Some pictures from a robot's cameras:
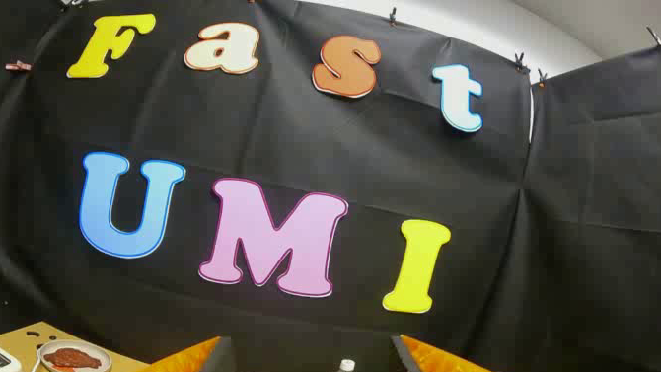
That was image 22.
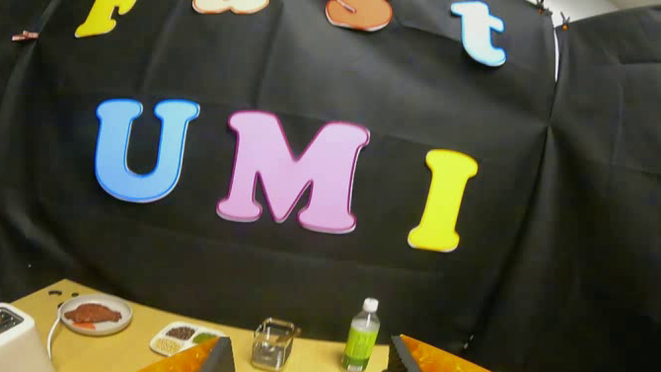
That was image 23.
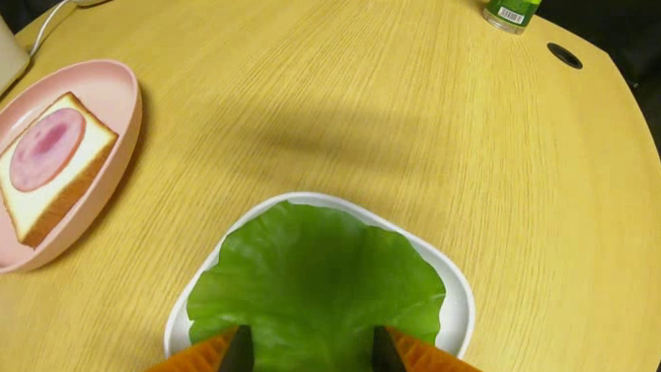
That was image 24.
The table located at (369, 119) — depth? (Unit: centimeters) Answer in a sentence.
In this image, the depth of the table located at (369, 119) is roughly 23.0 centimetres.
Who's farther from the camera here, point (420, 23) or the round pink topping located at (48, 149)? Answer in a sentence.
In terms of distance to the camera, between point (420, 23) and the round pink topping located at (48, 149) the larger belongs to point (420, 23).
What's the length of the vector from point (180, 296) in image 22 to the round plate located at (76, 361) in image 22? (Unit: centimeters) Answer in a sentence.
The direct distance between point (180, 296) in image 22 and the round plate located at (76, 361) in image 22 works out to 37.4 centimetres.
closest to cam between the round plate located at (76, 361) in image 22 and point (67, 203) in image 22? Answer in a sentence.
Between the round plate located at (76, 361) in image 22 and point (67, 203) in image 22, the one closer to the camera is the round plate located at (76, 361) in image 22.
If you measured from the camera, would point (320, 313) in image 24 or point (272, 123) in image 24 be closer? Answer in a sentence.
Between point (320, 313) in image 24 and point (272, 123) in image 24, the lens is nearest to point (320, 313) in image 24.
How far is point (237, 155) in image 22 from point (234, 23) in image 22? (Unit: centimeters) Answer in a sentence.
The distance of point (237, 155) in image 22 from point (234, 23) in image 22 is about 51.9 centimetres.
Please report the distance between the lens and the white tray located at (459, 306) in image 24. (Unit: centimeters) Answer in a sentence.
Looking through the camera, the white tray located at (459, 306) in image 24 is about 15.8 centimetres away.
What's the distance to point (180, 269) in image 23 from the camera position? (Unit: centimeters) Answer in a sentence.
The z-distance from the camera to point (180, 269) in image 23 is 78.4 centimetres.
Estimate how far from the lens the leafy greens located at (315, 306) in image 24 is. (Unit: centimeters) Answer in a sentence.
The leafy greens located at (315, 306) in image 24 appears at a camera distance of 14.7 centimetres.
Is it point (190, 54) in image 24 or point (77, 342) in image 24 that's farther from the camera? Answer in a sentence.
Comparing how far point (190, 54) in image 24 and point (77, 342) in image 24 are from the camera, the farther is point (190, 54) in image 24.
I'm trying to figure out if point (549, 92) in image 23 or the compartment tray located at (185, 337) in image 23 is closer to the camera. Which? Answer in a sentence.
Between point (549, 92) in image 23 and the compartment tray located at (185, 337) in image 23, the one more in the foreground is the compartment tray located at (185, 337) in image 23.
